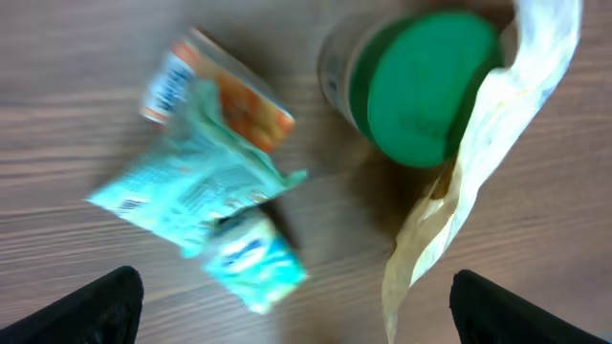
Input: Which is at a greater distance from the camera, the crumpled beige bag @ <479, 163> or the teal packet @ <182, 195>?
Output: teal packet
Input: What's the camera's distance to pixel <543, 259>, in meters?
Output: 0.337
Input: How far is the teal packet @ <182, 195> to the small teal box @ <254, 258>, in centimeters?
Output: 7.2
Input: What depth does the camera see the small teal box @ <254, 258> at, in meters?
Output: 0.222
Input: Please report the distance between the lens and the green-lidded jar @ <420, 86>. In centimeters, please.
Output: 13.0
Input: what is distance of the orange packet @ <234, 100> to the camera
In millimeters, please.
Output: 171
